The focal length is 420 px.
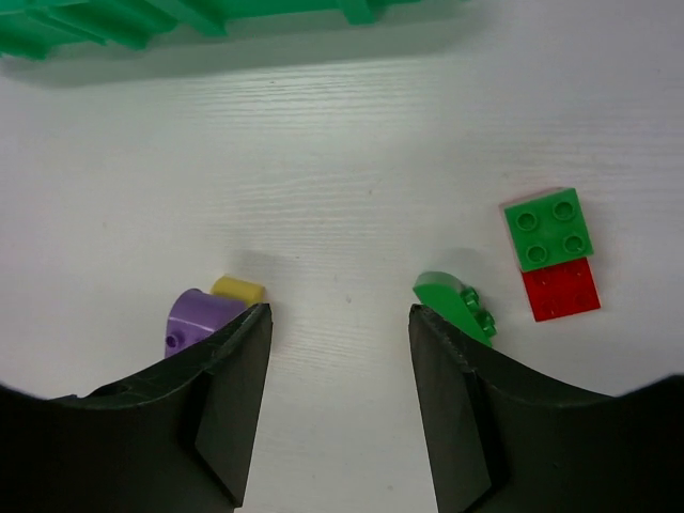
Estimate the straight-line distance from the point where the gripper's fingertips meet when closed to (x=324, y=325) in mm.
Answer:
127

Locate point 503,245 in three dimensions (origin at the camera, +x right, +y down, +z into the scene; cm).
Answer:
(9.2, -0.5, 23.3)

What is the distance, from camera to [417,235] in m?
0.246

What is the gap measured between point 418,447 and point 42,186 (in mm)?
338

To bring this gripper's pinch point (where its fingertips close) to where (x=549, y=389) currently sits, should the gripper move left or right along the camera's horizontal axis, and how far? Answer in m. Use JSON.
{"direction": "right", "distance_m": 0.037}

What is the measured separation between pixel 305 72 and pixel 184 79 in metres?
0.085

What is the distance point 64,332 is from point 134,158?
16.4cm

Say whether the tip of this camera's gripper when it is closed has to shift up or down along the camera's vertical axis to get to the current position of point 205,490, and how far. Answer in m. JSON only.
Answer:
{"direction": "down", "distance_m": 0.026}

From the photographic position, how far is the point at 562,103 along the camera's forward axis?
0.213 metres

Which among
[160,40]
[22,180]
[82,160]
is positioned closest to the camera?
[160,40]

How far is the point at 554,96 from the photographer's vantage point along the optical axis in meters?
0.213

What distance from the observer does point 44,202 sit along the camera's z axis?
1.076 ft

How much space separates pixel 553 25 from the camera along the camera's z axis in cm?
20.8

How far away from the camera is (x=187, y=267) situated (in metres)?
0.297

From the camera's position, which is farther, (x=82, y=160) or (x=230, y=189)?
(x=82, y=160)

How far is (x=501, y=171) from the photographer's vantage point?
22.7cm

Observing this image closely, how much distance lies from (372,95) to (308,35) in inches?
2.08

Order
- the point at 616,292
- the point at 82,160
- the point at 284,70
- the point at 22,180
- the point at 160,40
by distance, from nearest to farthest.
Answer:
1. the point at 616,292
2. the point at 284,70
3. the point at 160,40
4. the point at 82,160
5. the point at 22,180

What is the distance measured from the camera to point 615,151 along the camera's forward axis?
209mm

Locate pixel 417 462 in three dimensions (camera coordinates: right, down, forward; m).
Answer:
(0.051, 0.134, 0.270)

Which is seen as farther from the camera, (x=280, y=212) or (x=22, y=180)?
(x=22, y=180)

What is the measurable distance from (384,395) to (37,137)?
12.59 inches

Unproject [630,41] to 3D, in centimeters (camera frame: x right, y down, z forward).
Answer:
(14.0, -10.3, 20.0)

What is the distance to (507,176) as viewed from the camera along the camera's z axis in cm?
22.6

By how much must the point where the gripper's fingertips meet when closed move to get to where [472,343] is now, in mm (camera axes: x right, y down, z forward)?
(33, 1, -46)

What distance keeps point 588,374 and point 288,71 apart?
0.245 m

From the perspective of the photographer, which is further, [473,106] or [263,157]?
[263,157]
